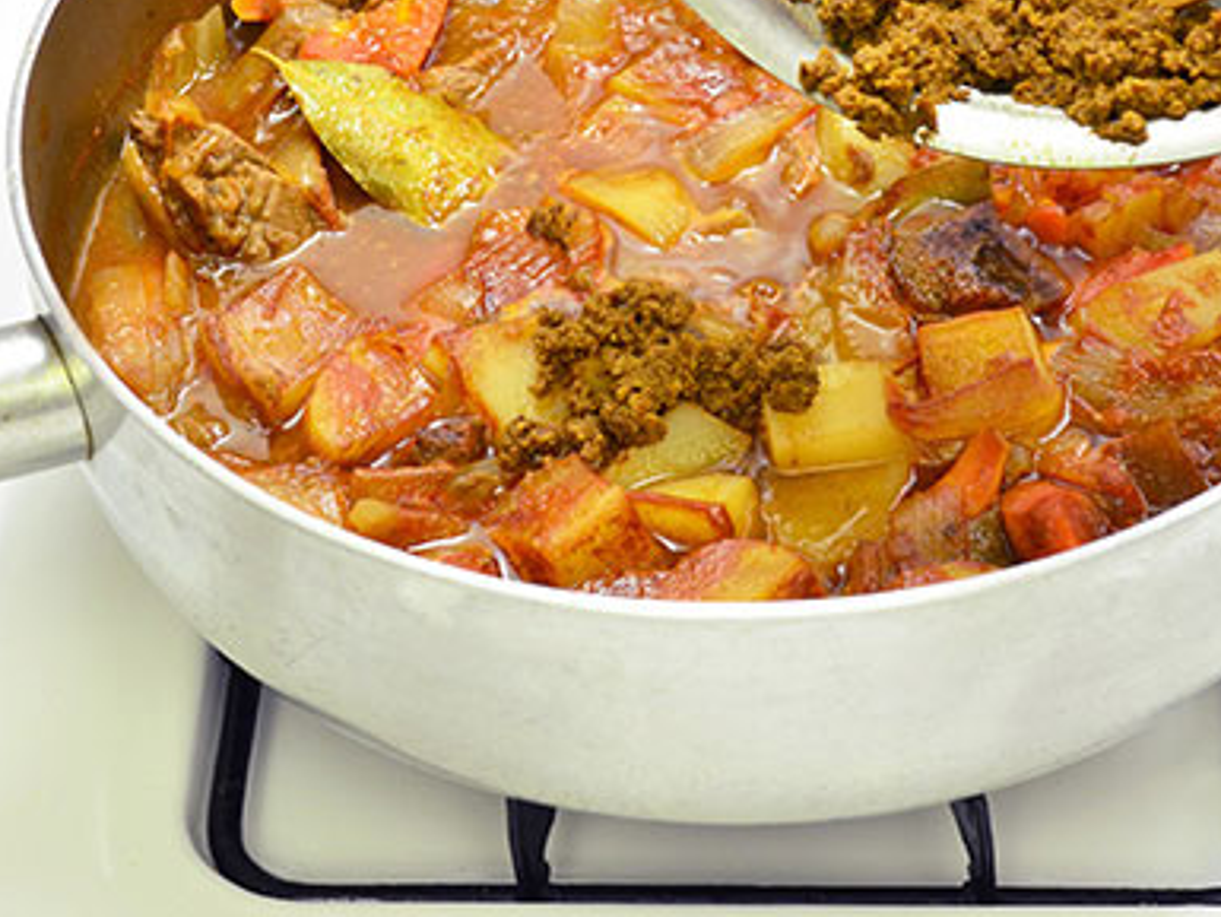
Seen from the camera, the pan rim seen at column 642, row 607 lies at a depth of 18.3 inches.
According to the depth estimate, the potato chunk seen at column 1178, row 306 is 22.5 inches from the camera.
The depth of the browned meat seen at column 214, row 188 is 23.3 inches.
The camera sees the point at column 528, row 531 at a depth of 21.2 inches.
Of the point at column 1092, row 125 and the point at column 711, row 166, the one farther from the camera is the point at column 711, row 166.
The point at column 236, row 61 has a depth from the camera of 25.0 inches.
